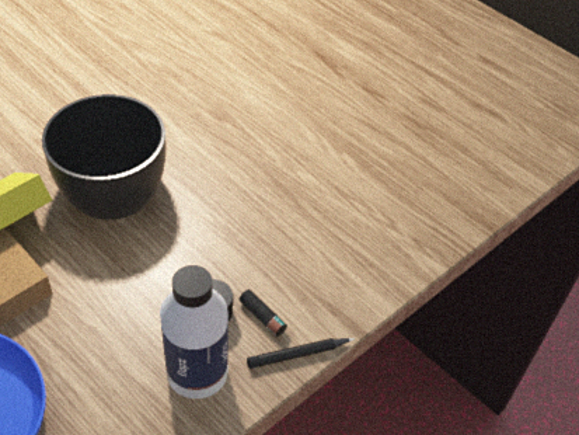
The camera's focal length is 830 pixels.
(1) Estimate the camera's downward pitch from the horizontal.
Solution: approx. 48 degrees
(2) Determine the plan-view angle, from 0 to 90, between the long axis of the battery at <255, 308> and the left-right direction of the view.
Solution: approx. 48 degrees
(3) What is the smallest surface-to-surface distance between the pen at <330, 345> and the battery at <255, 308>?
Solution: approx. 16 millimetres
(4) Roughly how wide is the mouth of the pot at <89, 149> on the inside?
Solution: approx. 110 millimetres
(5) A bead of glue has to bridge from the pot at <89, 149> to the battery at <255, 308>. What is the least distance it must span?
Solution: approx. 138 millimetres
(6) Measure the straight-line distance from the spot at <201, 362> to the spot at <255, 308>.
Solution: approx. 105 millimetres
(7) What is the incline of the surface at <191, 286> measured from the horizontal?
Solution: approx. 0 degrees
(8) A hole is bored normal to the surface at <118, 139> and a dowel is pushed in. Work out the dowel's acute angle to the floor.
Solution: approx. 18 degrees
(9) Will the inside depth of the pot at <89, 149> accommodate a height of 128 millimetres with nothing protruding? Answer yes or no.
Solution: no
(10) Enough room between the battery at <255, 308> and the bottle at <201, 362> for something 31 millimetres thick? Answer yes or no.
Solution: yes
